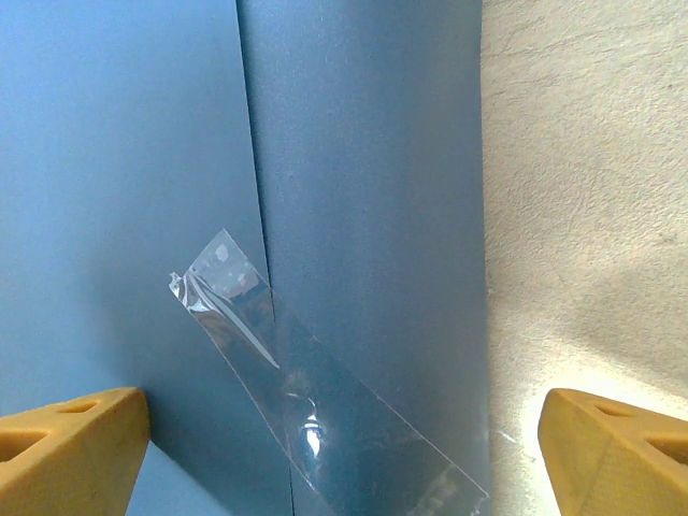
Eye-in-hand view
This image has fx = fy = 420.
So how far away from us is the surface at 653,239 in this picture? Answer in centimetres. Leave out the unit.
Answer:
10
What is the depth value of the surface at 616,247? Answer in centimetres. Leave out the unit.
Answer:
10
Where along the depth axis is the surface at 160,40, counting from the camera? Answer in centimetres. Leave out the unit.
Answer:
9
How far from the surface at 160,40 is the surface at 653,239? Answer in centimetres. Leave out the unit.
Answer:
12
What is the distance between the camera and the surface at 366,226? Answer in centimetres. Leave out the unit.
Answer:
9
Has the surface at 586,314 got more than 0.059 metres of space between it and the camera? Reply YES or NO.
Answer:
YES
